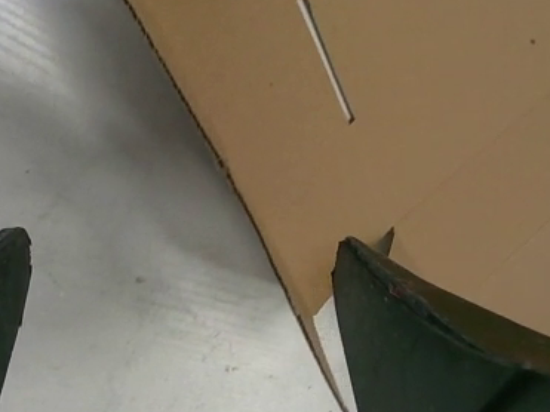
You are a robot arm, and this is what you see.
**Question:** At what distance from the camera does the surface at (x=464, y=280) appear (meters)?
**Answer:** 0.332 meters

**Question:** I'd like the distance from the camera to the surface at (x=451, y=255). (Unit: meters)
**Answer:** 0.321 meters

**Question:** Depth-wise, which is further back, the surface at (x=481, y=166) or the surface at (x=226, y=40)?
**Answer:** The surface at (x=481, y=166)

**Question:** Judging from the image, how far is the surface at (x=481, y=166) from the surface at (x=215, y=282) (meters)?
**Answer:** 0.155 meters

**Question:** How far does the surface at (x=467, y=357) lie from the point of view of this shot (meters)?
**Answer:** 0.079 meters

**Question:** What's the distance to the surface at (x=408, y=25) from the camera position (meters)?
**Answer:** 0.263 meters

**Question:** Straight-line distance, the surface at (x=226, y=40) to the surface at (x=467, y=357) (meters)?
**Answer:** 0.167 meters

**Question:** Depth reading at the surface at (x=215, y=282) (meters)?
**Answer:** 0.246 meters

